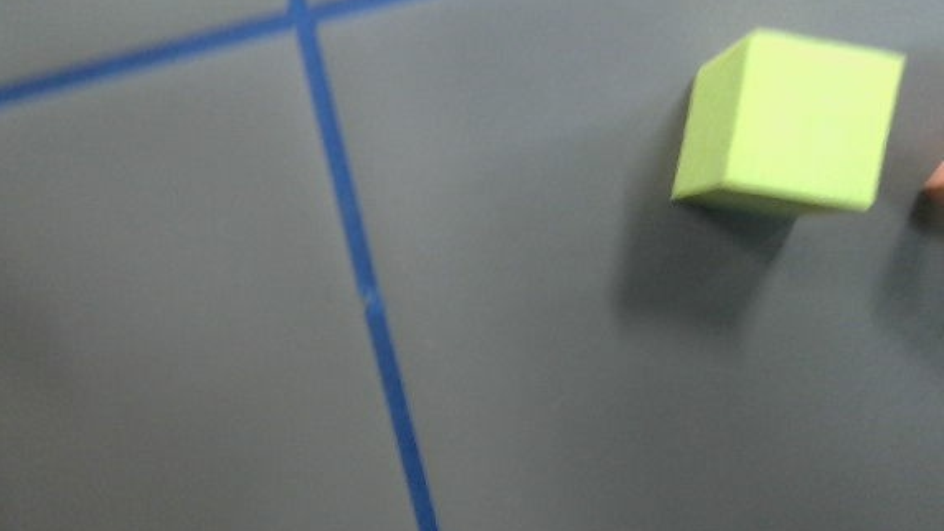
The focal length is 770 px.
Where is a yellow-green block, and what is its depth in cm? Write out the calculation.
Location: (791, 111)
Edge pixels: (691, 107), (885, 145)
Span in the image = sqrt((885 - 691)^2 + (145 - 107)^2) = 198 px
Real span: about 8.1 cm
Depth = focal length * real span / span in the image = 770 * 8.1 / 198 = 31.5 cm
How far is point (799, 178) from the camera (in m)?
0.304
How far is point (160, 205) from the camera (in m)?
0.364
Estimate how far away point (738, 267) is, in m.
0.366
